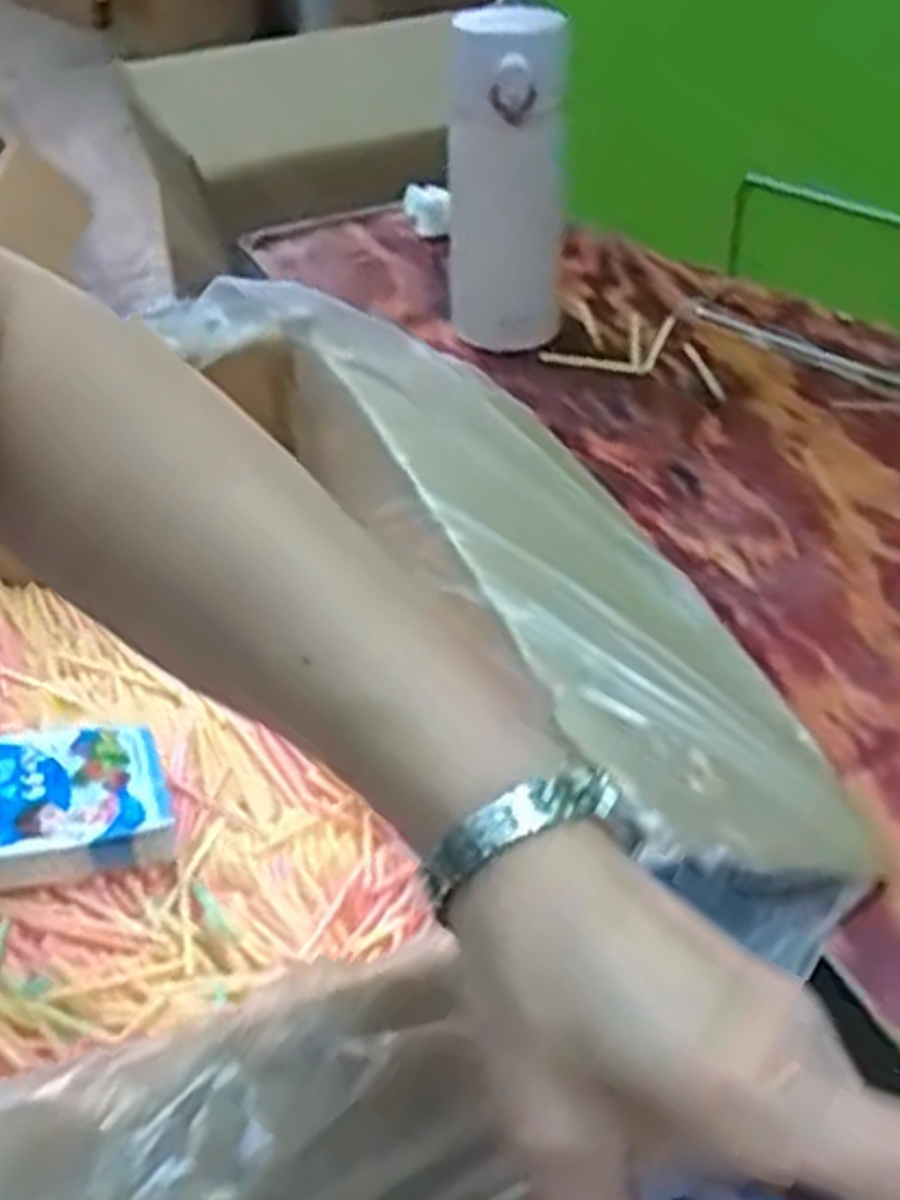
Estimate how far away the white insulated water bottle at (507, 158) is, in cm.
76.6
